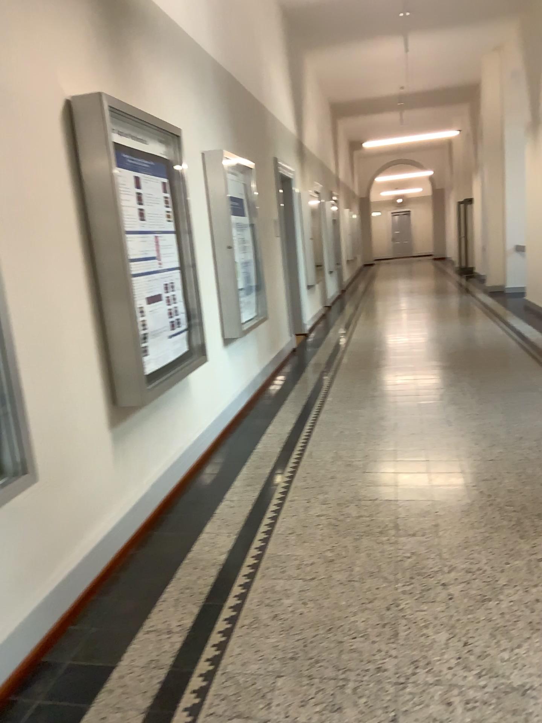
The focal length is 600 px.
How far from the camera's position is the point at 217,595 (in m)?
2.57

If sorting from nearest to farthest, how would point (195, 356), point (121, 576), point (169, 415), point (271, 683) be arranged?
point (271, 683) < point (121, 576) < point (169, 415) < point (195, 356)

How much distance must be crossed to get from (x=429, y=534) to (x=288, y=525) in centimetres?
71

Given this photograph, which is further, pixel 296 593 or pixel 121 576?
pixel 121 576

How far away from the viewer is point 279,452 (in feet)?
13.9

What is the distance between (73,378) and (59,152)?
1.00 m

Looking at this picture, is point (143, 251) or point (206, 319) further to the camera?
point (206, 319)

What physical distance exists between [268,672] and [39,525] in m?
1.04

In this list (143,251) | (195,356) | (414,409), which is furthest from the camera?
(414,409)

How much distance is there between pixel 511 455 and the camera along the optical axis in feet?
12.5

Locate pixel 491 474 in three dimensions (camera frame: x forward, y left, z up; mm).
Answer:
(3543, -1289, -677)

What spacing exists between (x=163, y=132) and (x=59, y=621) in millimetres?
2730

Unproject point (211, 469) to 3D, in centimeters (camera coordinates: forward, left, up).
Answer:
(409, 41, -74)

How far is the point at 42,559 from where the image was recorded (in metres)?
2.39

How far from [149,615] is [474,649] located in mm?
1268

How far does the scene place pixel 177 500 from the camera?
360cm

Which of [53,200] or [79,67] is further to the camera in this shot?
[79,67]

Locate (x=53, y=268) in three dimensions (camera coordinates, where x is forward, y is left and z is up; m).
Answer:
(2.58, 0.94, 0.39)

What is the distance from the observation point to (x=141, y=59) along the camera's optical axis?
3.61 metres

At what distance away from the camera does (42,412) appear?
7.99 ft

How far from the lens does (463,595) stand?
244 centimetres

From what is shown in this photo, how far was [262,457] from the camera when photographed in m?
4.16

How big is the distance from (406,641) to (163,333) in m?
2.13
